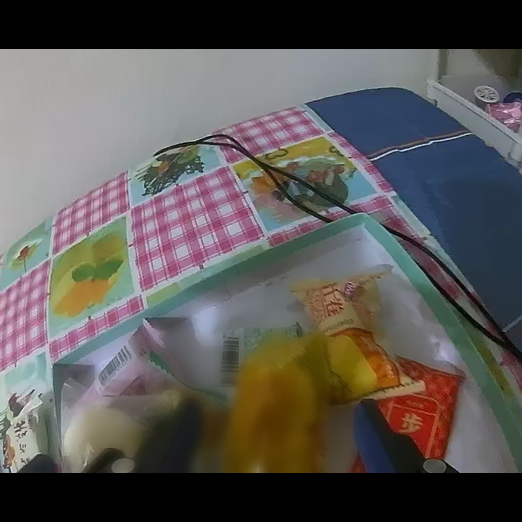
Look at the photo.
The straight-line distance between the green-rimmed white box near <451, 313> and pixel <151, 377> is 19.6 cm.
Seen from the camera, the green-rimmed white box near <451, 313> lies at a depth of 17.8 cm.
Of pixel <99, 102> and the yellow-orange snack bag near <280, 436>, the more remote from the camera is pixel <99, 102>.
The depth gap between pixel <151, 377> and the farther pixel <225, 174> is 15.9 cm.
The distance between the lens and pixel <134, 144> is 38.8 cm.
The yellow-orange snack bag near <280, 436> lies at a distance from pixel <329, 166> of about 26.8 cm.
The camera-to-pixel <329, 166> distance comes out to 31.8 cm.
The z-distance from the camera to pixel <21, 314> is 29.9 cm.
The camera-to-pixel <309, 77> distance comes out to 40.3 cm.
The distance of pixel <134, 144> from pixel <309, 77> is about 25.7 cm.
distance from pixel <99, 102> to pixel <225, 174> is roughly 19.9 cm
